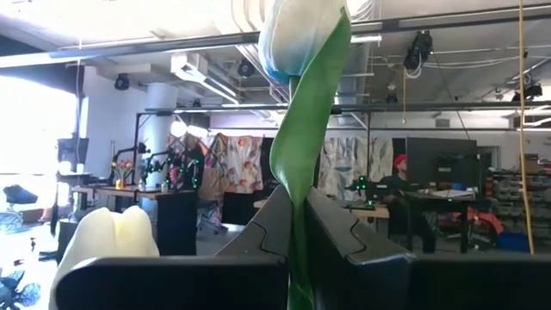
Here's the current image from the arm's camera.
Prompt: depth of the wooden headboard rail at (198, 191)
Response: The camera can't see the wooden headboard rail from here.

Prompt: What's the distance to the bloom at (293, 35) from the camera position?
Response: Somewhere near 10 centimetres.

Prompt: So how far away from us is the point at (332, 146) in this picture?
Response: 459 centimetres.

